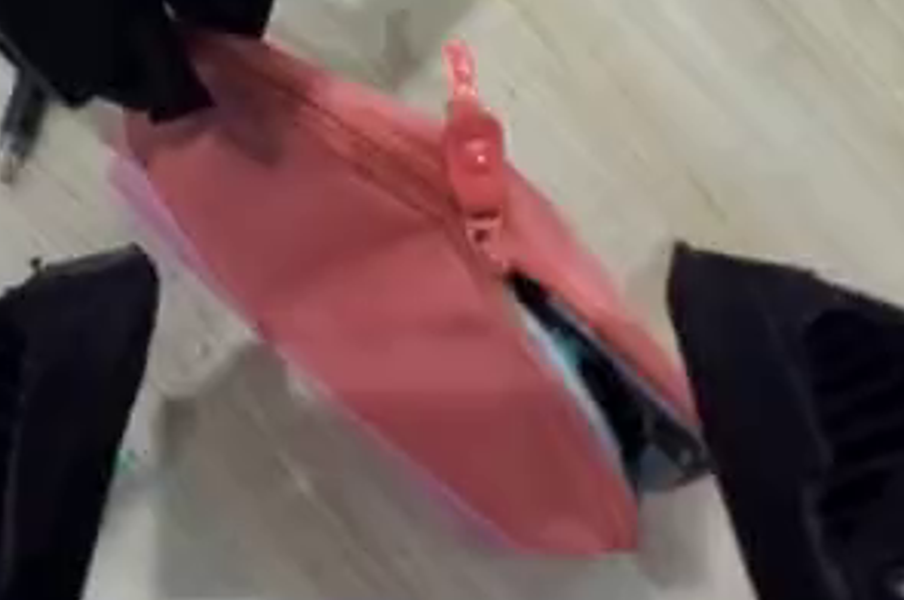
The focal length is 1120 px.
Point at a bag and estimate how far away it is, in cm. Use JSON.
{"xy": [347, 212], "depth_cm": 34.0}
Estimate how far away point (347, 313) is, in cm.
35.1
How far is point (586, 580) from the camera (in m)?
0.396
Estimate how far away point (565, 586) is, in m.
0.395
